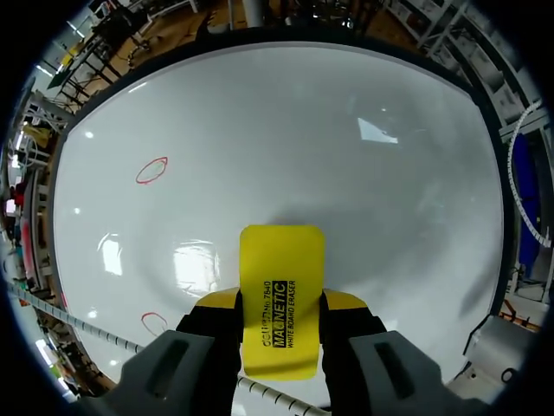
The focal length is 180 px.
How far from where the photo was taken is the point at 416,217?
133mm

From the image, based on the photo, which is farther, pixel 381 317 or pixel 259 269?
pixel 381 317

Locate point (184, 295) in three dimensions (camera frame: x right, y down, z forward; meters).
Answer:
(-0.086, 0.075, 0.134)

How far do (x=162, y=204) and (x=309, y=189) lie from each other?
0.129 meters

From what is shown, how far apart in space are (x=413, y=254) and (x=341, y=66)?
203 mm

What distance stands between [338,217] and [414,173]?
0.089 meters

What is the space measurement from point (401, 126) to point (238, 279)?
0.205 m

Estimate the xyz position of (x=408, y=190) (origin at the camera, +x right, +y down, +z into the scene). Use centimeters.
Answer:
(11.4, -2.0, 13.5)

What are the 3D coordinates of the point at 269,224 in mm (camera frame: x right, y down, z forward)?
(-9, 9, 136)

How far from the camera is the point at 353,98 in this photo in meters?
0.140

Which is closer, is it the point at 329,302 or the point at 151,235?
the point at 329,302

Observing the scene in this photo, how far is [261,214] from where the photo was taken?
0.449 feet

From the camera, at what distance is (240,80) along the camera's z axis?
144 mm

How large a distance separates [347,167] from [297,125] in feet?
0.178

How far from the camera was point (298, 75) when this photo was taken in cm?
14.3

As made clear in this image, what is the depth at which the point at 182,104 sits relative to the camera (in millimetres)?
145

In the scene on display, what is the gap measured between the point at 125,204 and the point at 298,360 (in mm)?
208

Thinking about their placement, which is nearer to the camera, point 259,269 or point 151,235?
point 259,269

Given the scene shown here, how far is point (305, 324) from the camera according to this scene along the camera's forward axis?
8.4cm

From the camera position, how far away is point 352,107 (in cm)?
14.0

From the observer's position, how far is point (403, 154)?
5.37 inches
